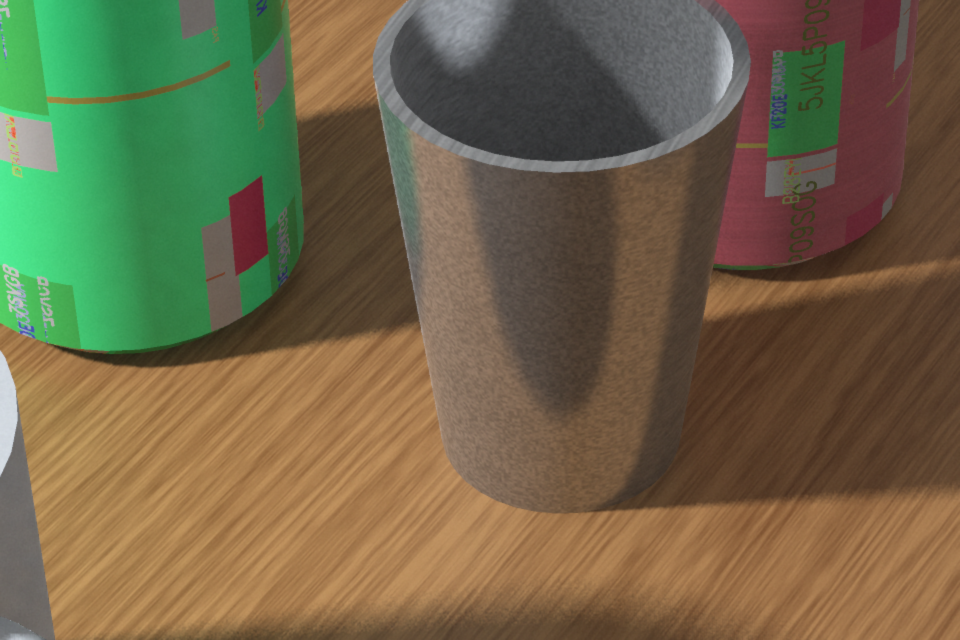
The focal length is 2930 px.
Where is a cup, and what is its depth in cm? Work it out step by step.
Location: (561, 247)
Edge pixels: (407, 257), (714, 257)
Span in pixels = 714 - 407 = 307 px
Physical span: about 5.5 cm
Depth = focal length * physical span / span in pixels = 2930 * 5.5 / 307 = 52.5 cm
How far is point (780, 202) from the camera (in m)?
0.583
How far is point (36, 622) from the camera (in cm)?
44.8
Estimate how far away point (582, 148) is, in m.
0.552
